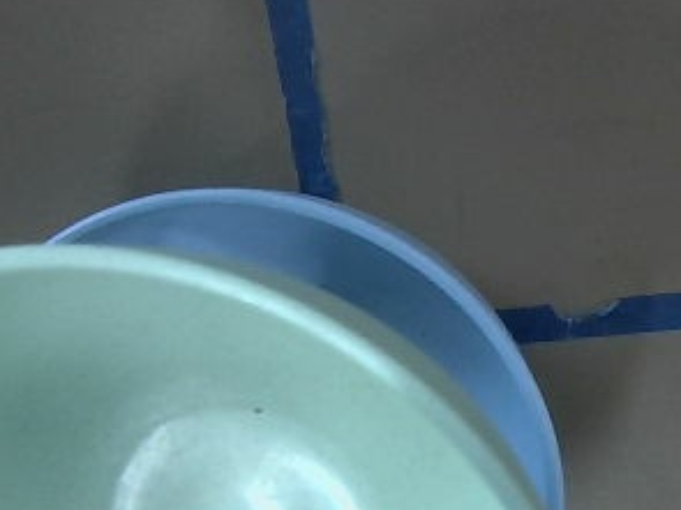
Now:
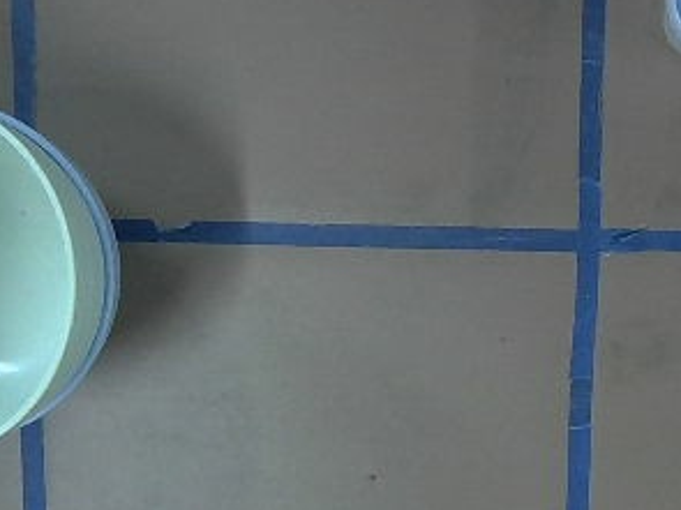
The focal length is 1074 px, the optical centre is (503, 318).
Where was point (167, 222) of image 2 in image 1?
[576, 307]
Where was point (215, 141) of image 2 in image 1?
[651, 159]
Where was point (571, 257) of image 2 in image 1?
out of view
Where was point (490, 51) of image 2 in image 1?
out of view
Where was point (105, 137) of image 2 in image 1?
[453, 177]
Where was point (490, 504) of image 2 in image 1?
out of view
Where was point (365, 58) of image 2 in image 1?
out of view
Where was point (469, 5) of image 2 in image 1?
out of view
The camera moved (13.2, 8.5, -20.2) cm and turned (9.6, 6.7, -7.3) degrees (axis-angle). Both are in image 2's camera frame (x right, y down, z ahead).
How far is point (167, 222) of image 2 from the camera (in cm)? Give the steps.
Match in image 1: (576, 307)
Lens distortion: small
Corrected for the turn = (576, 307) rotated by (-9.6, -6.7, 7.3) degrees = (440, 489)
Parallax in x = 440 − 167 = 273 px
Pixels from centre = 440 − 503 = -63 px
Depth = (focal length × move right − pixels from centre × move ahead) ÷ parallax = (1074 × 13.2 − (-63) × (-20.2)) ÷ 273 = (14176.8 − 1272.6) ÷ 273 = 12904.2 ÷ 273 = 47.3 cm
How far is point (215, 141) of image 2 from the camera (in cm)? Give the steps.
Match in image 1: (651, 159)
Lens distortion: small
Corrected for the turn = (651, 159) rotated by (-9.6, -6.7, 7.3) degrees = (531, 352)
Parallax in x = 531 − 215 = 316 px
Pixels from centre = 531 − 503 = 28 px
Depth = (focal length × move right − pixels from centre × move ahead) ÷ parallax = (1074 × 13.2 − 28 × (-20.2)) ÷ 316 = (14176.8 − (-565.6)) ÷ 316 = 14742.4 ÷ 316 = 46.7 cm
